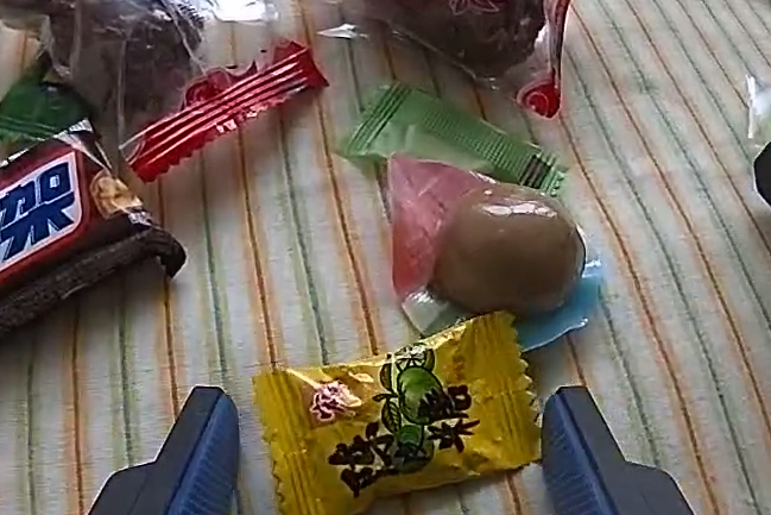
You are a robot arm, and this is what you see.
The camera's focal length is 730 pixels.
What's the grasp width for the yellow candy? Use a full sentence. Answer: The breadth of the yellow candy is about 24 mm.
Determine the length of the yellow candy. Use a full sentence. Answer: The estimate for the length of the yellow candy is 47 mm.
